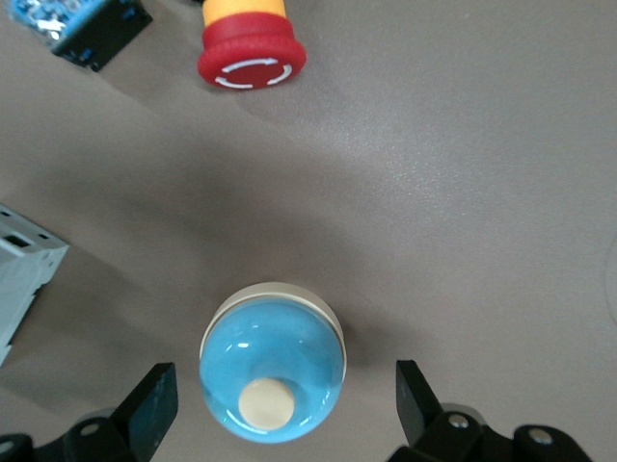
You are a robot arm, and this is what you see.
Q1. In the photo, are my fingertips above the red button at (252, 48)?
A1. no

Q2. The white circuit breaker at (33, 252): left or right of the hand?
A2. left

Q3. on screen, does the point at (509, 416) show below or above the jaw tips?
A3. below

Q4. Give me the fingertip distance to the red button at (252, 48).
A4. 5.0 inches

